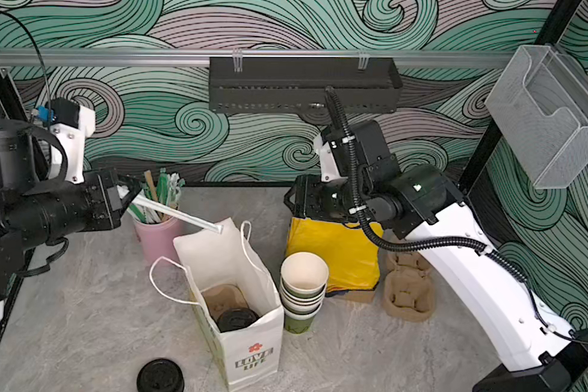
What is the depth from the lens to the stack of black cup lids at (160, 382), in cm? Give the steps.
True size ≈ 9.2 cm
Opposite edges: (137, 373), (182, 391)
Apparent size = √((182 - 137)² + (391 - 373)²) = 48 px
Focal length ≈ 440 px
Distance from the camera = focal length · true size / apparent size = 440 · 9.2 / 48 = 84.3 cm
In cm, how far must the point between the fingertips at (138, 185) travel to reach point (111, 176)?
9.8
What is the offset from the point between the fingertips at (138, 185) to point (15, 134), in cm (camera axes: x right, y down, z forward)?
-6.4, -2.9, -18.9
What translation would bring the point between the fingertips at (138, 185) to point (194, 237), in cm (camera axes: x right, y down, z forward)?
4.9, 7.7, 23.2
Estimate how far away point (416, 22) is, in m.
0.926
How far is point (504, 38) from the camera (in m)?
0.955
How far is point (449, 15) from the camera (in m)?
0.914
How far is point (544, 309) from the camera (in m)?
0.452
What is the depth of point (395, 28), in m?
0.936
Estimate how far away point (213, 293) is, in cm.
96.0
